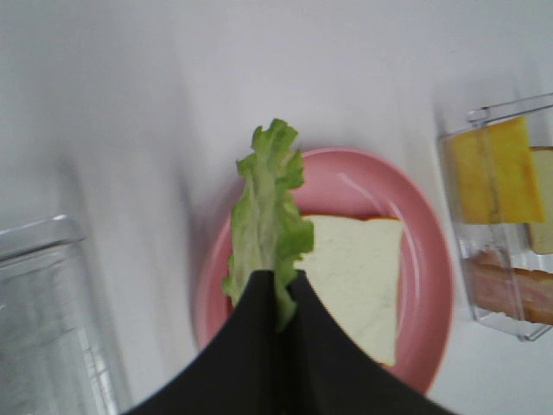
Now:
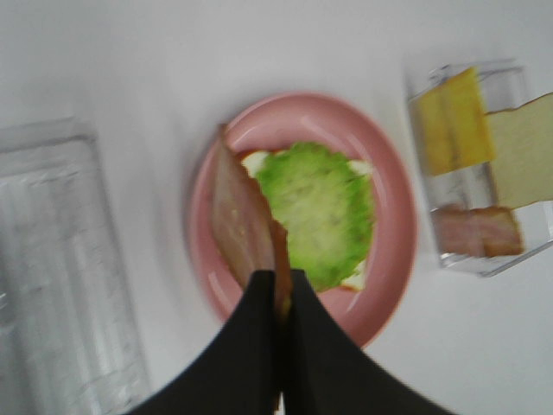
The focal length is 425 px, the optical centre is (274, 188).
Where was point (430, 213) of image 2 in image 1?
[461, 261]
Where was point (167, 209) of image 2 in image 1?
[169, 292]
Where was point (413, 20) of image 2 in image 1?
[446, 42]
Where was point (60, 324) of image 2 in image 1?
out of view
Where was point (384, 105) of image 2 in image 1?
[414, 145]
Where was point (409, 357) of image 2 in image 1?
out of view
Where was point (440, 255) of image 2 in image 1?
[473, 308]
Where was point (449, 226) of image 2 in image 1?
[485, 282]
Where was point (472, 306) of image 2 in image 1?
[503, 361]
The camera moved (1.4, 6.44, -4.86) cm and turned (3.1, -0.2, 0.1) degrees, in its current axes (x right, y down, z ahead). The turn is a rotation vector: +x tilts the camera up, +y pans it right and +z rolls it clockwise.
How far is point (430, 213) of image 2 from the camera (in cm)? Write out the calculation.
Same point in image 1: (461, 261)
Lens distortion: small
With the camera's turn undone = (461, 261) rotated by (-3.1, 0.2, -0.1) degrees = (465, 285)
Shift in y = 285 − 213 = 72 px
Pixels from centre = 285 − 188 = 97 px
Depth = (focal length × move down − pixels from centre × move ahead) / shift = (425 × 6.44 − 97 × (-4.86)) / 72 = (2737 − (-471.42)) / 72 = 3208.42 / 72 = 44.6 cm
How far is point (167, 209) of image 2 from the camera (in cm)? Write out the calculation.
Same point in image 1: (169, 292)
Lens distortion: small
With the camera's turn undone = (169, 292) rotated by (-3.1, 0.2, -0.1) degrees = (169, 317)
Shift in y = 317 − 209 = 108 px
Pixels from centre = 317 − 188 = 129 px
Depth = (focal length × move down − pixels from centre × move ahead) / shift = (425 × 6.44 − 129 × (-4.86)) / 108 = (2737 − (-626.94)) / 108 = 3363.94 / 108 = 31.1 cm
